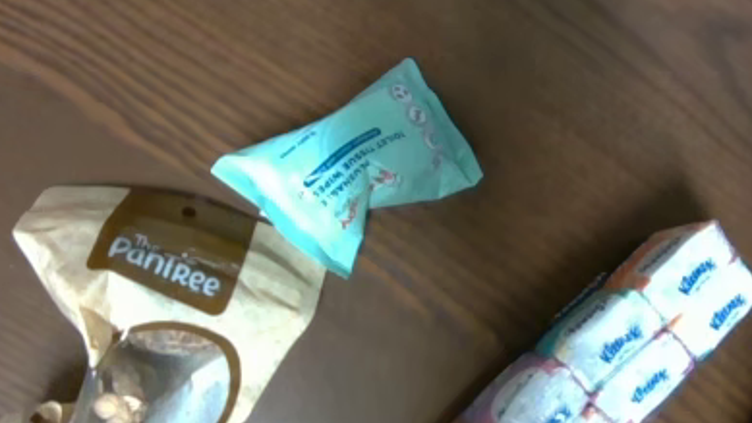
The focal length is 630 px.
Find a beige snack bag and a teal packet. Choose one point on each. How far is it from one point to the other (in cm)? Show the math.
Beige snack bag: at (182, 284), depth ≈ 31.1 cm
Teal packet: at (379, 157), depth ≈ 32.6 cm
Difference in the image plane ≈ 11.7 cm
Depth difference = 32.6 - 31.1 = 1.5 cm
Straight-line distance = √(difference in the image plane² + depth difference²) = √(11.7² + 1.5²) = 11.8 cm
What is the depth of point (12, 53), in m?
0.341
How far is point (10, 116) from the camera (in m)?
0.339
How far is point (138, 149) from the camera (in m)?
0.349
